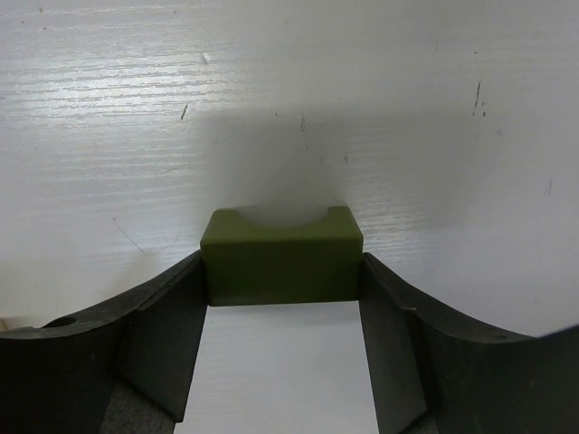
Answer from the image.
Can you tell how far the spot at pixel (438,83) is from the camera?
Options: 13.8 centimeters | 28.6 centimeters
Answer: 13.8 centimeters
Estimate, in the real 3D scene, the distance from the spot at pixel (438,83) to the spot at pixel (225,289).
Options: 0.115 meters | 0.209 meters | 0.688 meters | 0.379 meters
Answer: 0.115 meters
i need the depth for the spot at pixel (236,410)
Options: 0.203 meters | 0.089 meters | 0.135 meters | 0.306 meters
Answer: 0.203 meters
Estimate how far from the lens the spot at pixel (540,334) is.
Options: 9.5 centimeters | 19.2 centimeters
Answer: 19.2 centimeters
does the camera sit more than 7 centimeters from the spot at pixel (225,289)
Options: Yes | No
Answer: Yes
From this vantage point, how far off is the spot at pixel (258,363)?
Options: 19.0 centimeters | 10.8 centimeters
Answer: 19.0 centimeters
